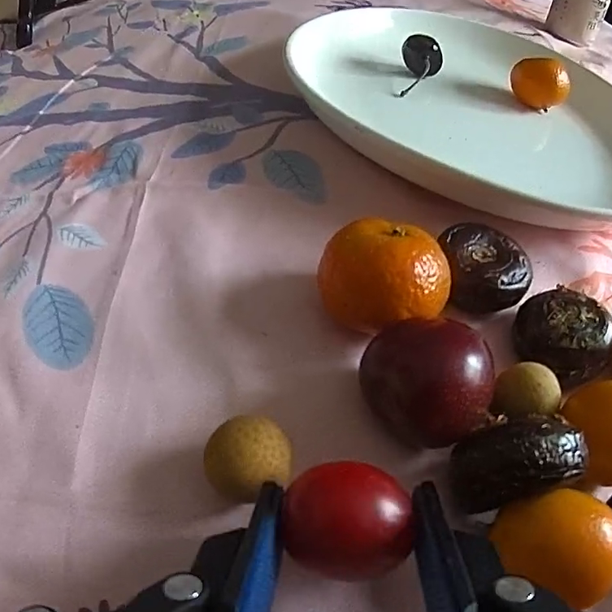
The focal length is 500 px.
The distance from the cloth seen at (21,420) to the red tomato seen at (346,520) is 115 millimeters.
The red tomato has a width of 29 millimeters.
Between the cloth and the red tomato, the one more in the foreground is the red tomato.
